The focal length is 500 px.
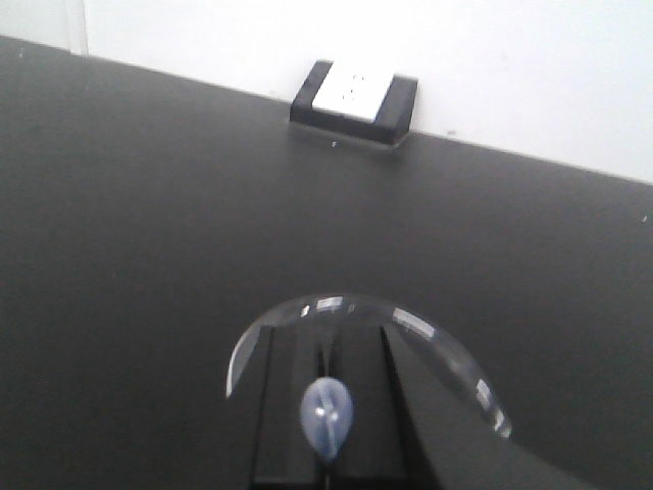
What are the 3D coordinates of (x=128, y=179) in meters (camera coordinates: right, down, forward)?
(-0.186, -0.047, 0.474)

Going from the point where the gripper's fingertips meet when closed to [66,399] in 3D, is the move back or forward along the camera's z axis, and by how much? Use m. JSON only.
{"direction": "forward", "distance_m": 0.129}

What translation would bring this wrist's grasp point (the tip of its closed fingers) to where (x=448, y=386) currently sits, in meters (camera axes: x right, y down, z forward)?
(0.069, 0.060, 0.170)

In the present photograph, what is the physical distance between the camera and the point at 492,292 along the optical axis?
14.93 inches

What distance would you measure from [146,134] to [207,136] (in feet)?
0.22

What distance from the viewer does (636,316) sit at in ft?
1.23

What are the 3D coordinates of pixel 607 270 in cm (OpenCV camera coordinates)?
(23.5, 3.4, 42.9)

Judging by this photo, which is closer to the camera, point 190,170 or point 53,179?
point 53,179

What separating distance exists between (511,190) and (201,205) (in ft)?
1.09

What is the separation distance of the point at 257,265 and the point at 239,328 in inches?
2.81

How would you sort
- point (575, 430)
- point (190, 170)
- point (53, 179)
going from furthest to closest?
point (190, 170) → point (53, 179) → point (575, 430)

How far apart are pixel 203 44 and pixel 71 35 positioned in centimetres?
25.5

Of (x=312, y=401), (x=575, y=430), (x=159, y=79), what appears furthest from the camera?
(x=159, y=79)

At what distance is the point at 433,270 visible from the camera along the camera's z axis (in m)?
0.40

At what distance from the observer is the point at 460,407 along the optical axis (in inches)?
3.41

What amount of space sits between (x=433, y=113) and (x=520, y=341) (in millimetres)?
427

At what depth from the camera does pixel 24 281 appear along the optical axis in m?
0.33

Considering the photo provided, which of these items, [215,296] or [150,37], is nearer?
[215,296]

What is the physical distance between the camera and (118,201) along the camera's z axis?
0.43 metres

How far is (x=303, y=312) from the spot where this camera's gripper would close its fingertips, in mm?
211

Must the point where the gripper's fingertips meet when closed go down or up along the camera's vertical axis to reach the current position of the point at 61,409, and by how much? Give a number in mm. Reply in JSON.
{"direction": "down", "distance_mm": 56}

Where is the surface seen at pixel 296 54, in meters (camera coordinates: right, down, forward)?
(-0.045, -0.251, 0.726)

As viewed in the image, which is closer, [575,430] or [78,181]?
[575,430]

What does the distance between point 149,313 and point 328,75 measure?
0.47m

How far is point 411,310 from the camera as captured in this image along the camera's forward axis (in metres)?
0.34

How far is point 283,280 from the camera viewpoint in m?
0.36

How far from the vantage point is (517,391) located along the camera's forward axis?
0.956 ft
